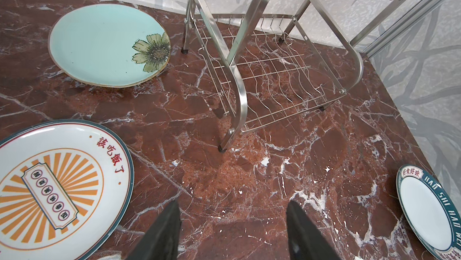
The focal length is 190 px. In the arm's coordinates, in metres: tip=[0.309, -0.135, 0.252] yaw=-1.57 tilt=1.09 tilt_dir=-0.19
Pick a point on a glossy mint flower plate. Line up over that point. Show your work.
Glossy mint flower plate: at (109, 43)
Going straight down, the gripper lands at: (175, 234)
Gap right in the image ≈ -0.177 m
Gap up in the image ≈ 0.295 m
Image right, in the arm's axes = (cos(yaw), sin(yaw)) = (cos(-1.57), sin(-1.57)) = (0.001, -1.000)
Image up, in the arm's axes = (-sin(yaw), cos(yaw)) = (1.000, 0.001)
Move = gap right × image right + gap up × image up = -0.177 × (0.001, -1.000) + 0.295 × (1.000, 0.001) = (0.295, 0.177) m
Goal = tip + move = (0.309, -0.135) + (0.295, 0.177) = (0.604, 0.042) m
Distance to move = √(0.295² + 0.177²) = 0.344 m
Lined up to begin with (within 0.02 m)? 0.344 ≥ 0.02, so no
